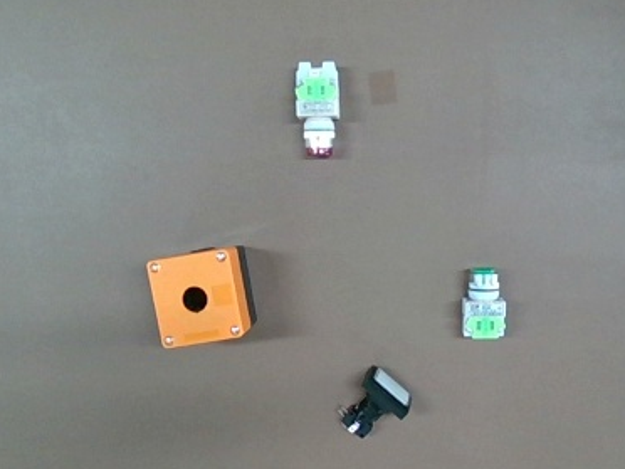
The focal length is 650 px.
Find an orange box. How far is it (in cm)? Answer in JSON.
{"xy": [202, 293], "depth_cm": 56.2}
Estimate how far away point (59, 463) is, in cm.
62.8
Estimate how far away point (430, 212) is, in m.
0.61
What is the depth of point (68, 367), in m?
0.62
